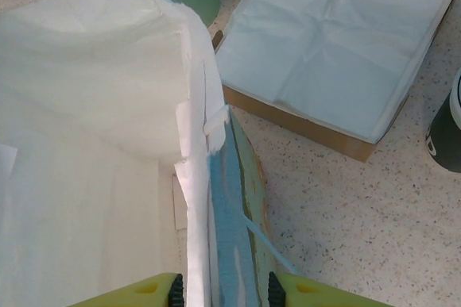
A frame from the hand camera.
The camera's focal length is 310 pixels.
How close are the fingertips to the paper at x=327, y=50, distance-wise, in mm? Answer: 308mm
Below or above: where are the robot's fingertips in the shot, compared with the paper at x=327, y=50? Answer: below
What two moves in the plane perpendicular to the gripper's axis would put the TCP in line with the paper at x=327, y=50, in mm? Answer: right 111mm, up 43mm
